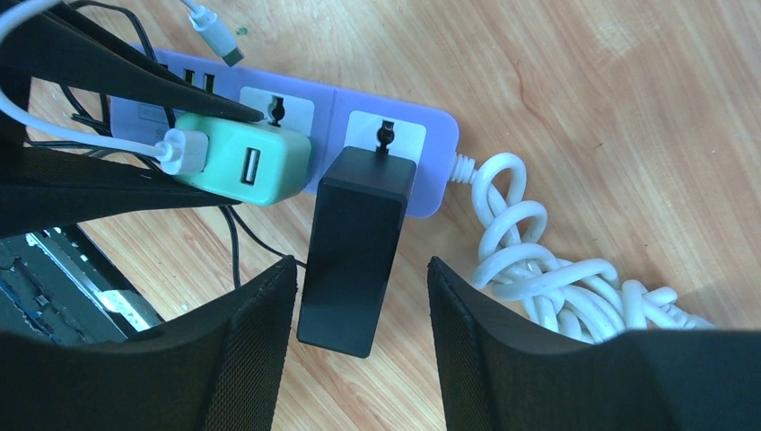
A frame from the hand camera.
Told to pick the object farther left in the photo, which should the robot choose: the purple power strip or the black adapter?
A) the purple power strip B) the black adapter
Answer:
A)
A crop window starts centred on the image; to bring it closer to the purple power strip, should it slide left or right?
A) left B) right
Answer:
A)
